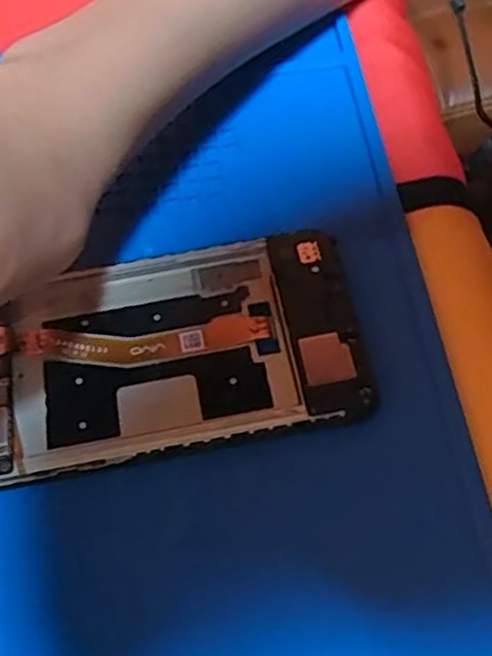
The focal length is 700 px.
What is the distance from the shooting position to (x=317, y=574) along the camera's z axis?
17.8 cm

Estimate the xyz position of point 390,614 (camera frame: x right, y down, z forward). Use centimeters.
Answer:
(3.7, 7.4, 17.1)

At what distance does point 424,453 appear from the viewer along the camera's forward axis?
7.72 inches

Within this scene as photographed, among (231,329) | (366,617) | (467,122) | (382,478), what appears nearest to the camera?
(366,617)

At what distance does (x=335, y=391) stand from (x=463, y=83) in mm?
720

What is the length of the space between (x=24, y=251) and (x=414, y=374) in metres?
0.114

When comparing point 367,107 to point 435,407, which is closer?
point 435,407

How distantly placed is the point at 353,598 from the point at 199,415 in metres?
0.067

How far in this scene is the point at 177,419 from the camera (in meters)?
0.203

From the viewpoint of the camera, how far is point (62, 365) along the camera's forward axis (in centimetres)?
21.8

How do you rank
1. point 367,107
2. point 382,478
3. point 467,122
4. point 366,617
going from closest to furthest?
1. point 366,617
2. point 382,478
3. point 367,107
4. point 467,122

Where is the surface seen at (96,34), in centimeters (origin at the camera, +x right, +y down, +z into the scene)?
(-4.3, -8.4, 21.8)

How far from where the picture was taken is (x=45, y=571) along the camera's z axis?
0.593 feet

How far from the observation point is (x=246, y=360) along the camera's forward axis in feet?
0.703

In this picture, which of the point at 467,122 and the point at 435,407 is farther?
the point at 467,122

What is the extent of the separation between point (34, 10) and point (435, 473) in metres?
0.285

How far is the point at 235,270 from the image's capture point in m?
0.235

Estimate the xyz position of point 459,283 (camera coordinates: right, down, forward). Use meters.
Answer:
(0.071, -0.014, 0.237)

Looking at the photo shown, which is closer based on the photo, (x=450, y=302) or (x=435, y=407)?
(x=435, y=407)

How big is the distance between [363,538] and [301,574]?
0.020 m

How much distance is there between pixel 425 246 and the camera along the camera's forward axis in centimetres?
24.3

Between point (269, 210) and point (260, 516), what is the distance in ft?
0.361

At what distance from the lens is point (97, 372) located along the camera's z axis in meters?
0.216
